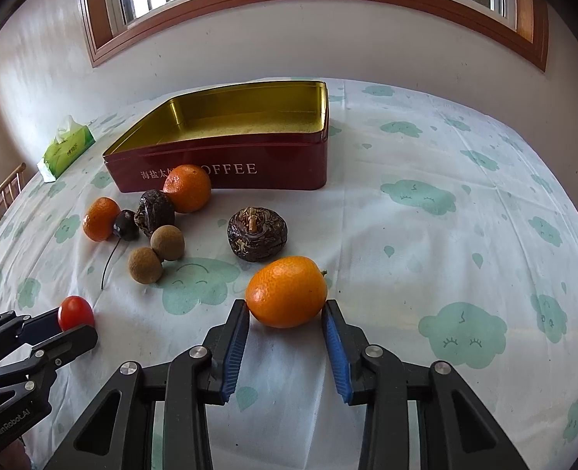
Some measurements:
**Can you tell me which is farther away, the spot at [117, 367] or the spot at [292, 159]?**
The spot at [292, 159].

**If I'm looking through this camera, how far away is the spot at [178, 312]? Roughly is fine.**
About 13cm.

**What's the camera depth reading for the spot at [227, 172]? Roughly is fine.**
About 19cm.

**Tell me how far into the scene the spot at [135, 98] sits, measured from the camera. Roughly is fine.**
About 65cm.

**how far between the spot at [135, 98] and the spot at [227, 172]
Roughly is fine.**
About 84cm.

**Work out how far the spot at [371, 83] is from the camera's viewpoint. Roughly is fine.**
About 40cm.

